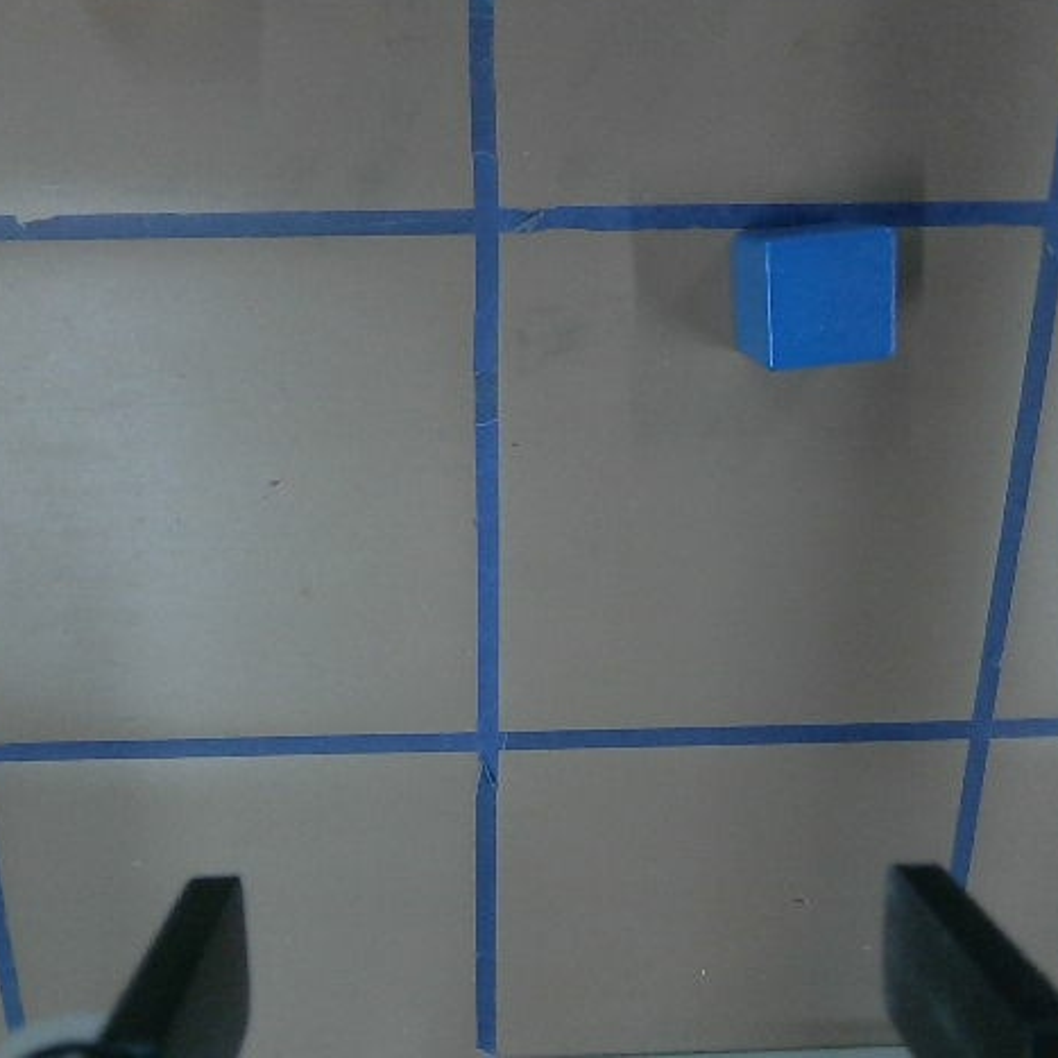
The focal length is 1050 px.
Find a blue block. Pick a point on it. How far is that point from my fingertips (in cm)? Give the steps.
Where the fingertips would meet: pixel (557, 893), depth ~ 16.0 cm
Blue block: pixel (816, 288), depth ~ 39.2 cm
Forward = object depth - fingertip depth = 39.2 - 16.0 = 23.2 cm
Right of the fingertips ~ 11.3 cm
Down from the fingertips ~ -14.1 cm
Distance = sqrt(forward**2 + right**2 + down**2) = sqrt(23.2**2 + 11.3**2 + (-14.1)**2) = 29.4 cm
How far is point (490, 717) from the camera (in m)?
0.497
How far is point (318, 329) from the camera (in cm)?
44.1
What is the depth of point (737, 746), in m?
0.505
